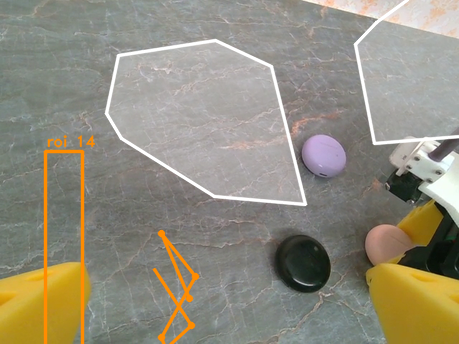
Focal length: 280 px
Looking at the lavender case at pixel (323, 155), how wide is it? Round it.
5 cm
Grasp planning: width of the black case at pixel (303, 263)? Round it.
5 cm
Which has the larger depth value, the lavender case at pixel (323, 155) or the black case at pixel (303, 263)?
The lavender case
